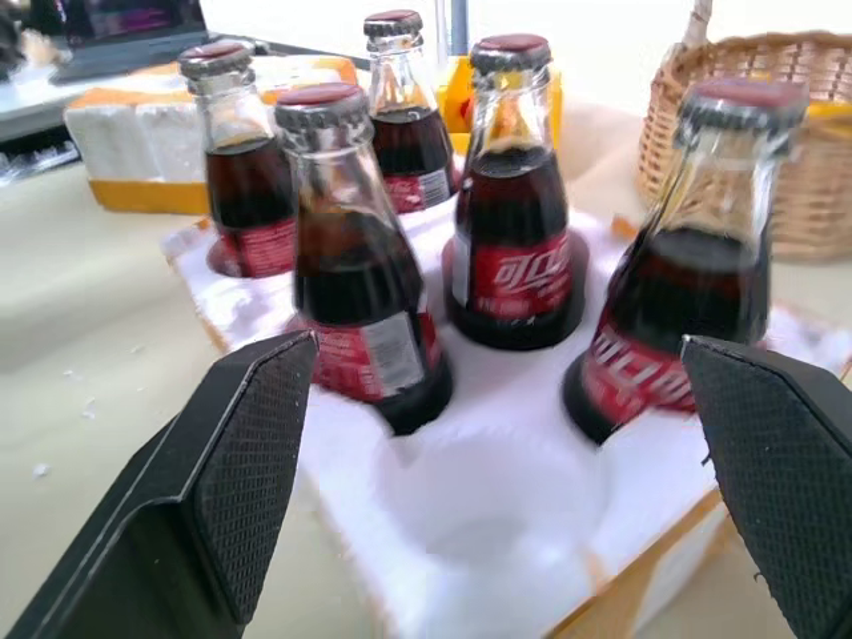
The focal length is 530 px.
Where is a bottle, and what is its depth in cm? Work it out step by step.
Position in the image: (694, 273)
Opposite edges: (636, 237), (768, 294)
Apparent size = sqrt((768 - 636)^2 + (294 - 237)^2) = 144 px
Actual size: about 4.3 cm
Distance from the camera = focal length * actual size / apparent size = 530 * 4.3 / 144 = 15.8 cm
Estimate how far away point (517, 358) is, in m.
0.224
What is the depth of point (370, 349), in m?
0.187
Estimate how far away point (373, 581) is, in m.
0.136
